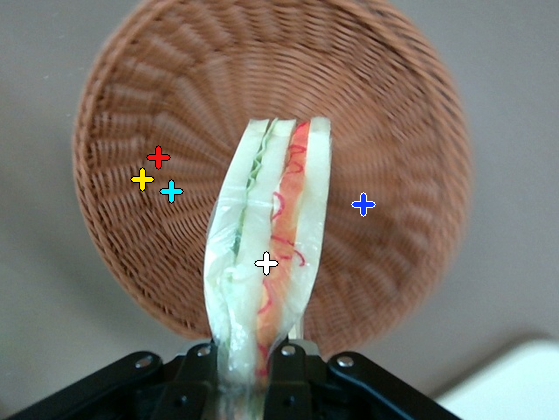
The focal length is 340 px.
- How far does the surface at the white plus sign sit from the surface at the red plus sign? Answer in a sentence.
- The surface at the red plus sign and the surface at the white plus sign sit about 204 mm from each other.
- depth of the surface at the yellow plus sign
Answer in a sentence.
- The depth of the surface at the yellow plus sign is 300 mm.
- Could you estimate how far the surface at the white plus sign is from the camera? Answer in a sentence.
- The estimated depth of the surface at the white plus sign from the camera is 133 mm.
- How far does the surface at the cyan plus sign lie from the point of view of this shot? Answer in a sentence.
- The surface at the cyan plus sign has a depth from the camera of 300 mm.
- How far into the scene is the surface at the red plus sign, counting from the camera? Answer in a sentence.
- Measured from the camera, the surface at the red plus sign is 296 mm away.
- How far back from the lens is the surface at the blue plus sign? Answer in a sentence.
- In camera coordinates, the surface at the blue plus sign has a depth of 279 mm.
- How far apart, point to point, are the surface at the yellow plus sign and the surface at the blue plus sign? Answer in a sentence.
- A string stretched from the surface at the yellow plus sign to the surface at the blue plus sign would measure 193 mm.
